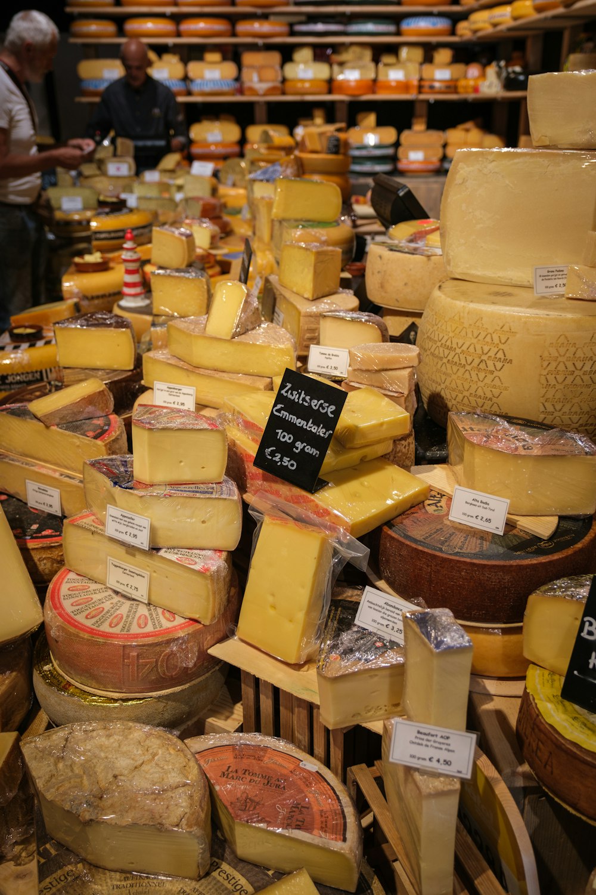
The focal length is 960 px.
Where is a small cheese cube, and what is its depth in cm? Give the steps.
Location: (310, 269)
Endpoints: (280, 261), (338, 277)
Size in the image = sqrt((338 - 280)^2 + (277 - 261)^2) = 60 px
Actual size ≈ 13.2 cm
Depth = focal length * actual size / size in the image = 960 * 13.2 / 60 = 211.2 cm
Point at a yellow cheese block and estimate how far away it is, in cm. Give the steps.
Location: (286, 589)
Endpoints: (277, 657), (295, 522)
Size in the image = sqrt((295 - 277)^2 + (657 - 522)^2) = 136 px
Actual size ≈ 20.7 cm
Depth = focal length * actual size / size in the image = 960 * 20.7 / 136 = 146.1 cm
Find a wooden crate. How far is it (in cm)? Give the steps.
Location: (295, 709)
Endpoints: (213, 646), (370, 761)
Size in the image = sqrt((370 - 213)^2 + (761 - 646)^2) = 195 px
Actual size ≈ 30.6 cm
Depth = focal length * actual size / size in the image = 960 * 30.6 / 195 = 150.6 cm
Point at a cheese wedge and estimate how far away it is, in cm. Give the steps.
Location: (167, 506)
Endpoints: (83, 479), (241, 527)
Size in the image = sqrt((241 - 83)^2 + (527 - 479)^2) = 165 px
Actual size ≈ 26.6 cm
Depth = focal length * actual size / size in the image = 960 * 26.6 / 165 = 154.8 cm
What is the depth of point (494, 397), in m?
1.659
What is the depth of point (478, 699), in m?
1.444
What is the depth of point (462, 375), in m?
1.688
